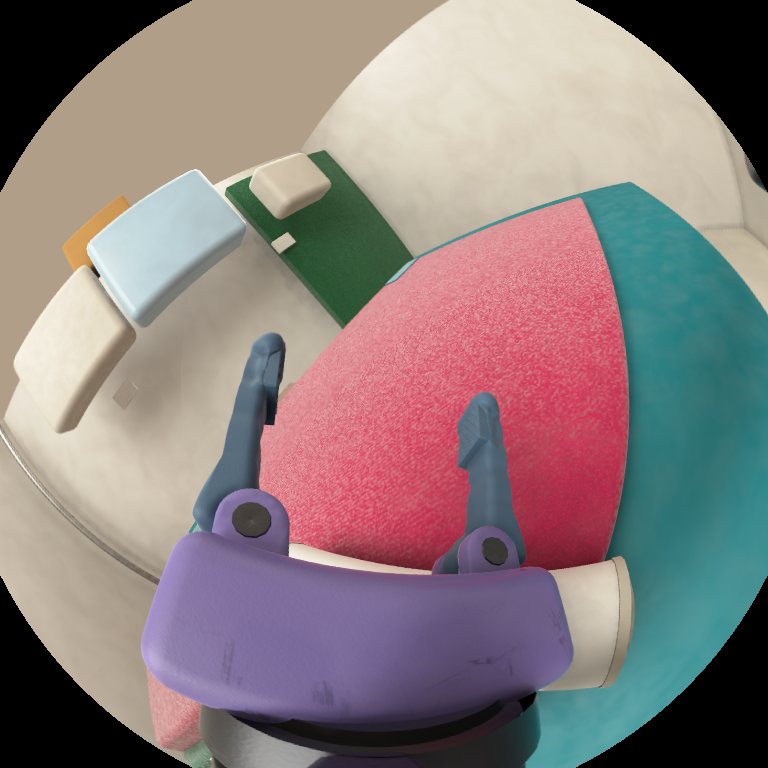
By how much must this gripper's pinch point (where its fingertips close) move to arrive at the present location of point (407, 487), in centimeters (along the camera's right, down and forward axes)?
(2.7, 10.6, 11.4)

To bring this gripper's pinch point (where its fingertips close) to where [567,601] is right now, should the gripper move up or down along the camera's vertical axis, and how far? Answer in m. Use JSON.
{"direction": "down", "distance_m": 0.089}

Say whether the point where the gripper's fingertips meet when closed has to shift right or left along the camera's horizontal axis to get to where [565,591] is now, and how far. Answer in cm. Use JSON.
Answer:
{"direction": "right", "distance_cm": 8.0}

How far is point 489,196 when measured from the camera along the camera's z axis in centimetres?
174.6

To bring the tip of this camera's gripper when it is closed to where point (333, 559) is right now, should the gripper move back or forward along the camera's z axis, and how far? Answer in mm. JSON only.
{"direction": "forward", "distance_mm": 29}

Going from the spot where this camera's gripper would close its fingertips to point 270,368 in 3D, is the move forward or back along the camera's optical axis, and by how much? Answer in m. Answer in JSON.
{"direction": "back", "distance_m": 0.037}

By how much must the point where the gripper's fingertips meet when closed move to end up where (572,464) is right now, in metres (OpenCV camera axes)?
(0.148, 0.062, 0.020)

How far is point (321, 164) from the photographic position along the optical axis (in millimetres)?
2005

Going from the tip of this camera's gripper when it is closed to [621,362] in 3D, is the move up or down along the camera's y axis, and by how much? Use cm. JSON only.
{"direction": "up", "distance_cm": 2.1}

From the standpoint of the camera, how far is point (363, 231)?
2.342 m

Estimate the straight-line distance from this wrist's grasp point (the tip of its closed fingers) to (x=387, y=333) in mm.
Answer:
493

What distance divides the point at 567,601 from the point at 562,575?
0.75 inches

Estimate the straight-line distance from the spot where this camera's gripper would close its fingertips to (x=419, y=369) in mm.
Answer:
274

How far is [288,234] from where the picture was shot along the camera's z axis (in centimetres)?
181.9

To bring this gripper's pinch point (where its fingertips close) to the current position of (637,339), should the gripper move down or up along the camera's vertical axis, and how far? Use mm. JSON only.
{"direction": "up", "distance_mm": 50}

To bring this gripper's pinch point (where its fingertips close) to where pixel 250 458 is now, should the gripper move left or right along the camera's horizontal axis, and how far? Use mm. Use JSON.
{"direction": "left", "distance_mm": 35}

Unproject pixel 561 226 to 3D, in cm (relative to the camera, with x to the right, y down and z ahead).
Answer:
(43.6, -38.7, 44.6)

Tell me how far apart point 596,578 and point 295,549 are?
8.83 inches

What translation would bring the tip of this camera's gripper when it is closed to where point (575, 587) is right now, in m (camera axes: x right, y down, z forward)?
(0.085, 0.087, -0.072)
